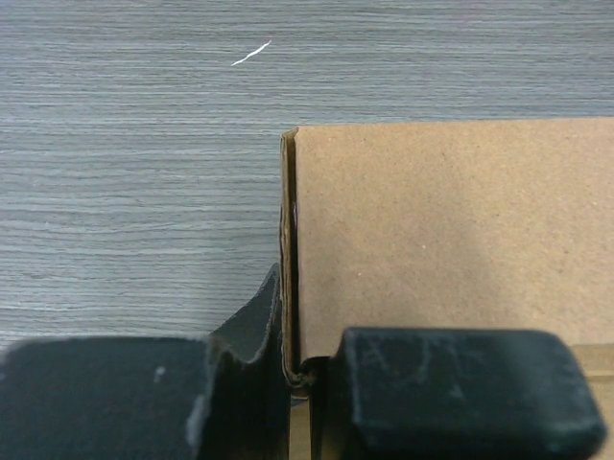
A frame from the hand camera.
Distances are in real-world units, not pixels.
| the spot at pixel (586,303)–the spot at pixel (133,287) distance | 15.9 cm. |
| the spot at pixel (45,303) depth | 16.2 cm. |
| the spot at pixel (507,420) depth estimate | 3.0 cm. |
